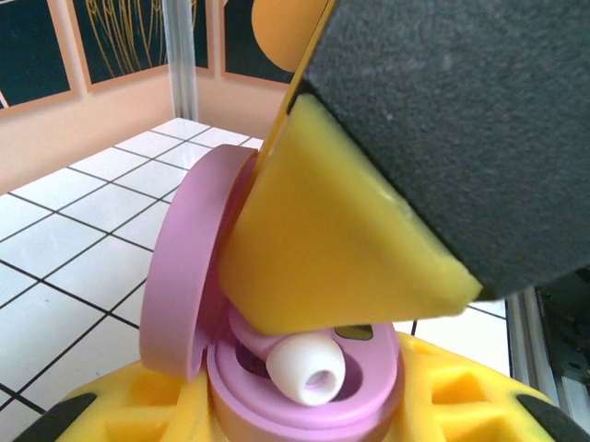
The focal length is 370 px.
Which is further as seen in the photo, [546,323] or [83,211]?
[83,211]

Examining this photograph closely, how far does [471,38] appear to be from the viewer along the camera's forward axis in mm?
38

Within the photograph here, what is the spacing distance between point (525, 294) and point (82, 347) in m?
0.507

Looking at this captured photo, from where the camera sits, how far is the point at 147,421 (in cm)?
5.6

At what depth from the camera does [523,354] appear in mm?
383

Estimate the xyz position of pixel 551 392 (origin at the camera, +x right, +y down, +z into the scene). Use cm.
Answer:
(25.1, 16.5, 35.0)

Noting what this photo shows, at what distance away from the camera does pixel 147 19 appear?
2.318 feet

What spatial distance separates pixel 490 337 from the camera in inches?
15.66

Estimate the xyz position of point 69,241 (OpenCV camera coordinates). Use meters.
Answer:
(-0.288, 0.024, 0.465)

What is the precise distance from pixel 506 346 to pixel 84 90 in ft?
2.403

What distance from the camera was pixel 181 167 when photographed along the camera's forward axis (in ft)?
2.135

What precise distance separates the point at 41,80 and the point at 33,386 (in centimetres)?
46.3

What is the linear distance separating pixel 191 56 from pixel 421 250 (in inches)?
34.53

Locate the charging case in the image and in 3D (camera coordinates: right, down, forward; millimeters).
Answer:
(180, 277), at (-16, 8, 52)

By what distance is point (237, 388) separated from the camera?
0.061 m

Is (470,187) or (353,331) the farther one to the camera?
(353,331)

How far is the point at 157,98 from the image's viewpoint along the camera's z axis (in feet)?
2.614

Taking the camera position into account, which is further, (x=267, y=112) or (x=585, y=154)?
(x=267, y=112)
